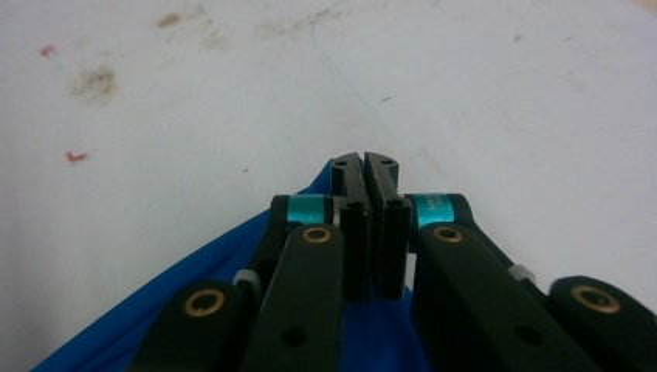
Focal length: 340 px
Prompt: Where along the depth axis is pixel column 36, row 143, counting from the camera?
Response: The camera is 18.6 cm from pixel column 36, row 143.

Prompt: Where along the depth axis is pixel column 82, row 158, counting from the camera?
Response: The camera is 18.0 cm from pixel column 82, row 158.

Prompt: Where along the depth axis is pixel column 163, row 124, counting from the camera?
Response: The camera is 18.9 cm from pixel column 163, row 124.

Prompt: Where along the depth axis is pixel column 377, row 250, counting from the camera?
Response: The camera is 9.1 cm from pixel column 377, row 250.

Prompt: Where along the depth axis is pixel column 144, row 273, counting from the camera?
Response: The camera is 15.0 cm from pixel column 144, row 273.

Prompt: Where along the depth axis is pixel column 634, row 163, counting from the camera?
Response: The camera is 16.6 cm from pixel column 634, row 163.

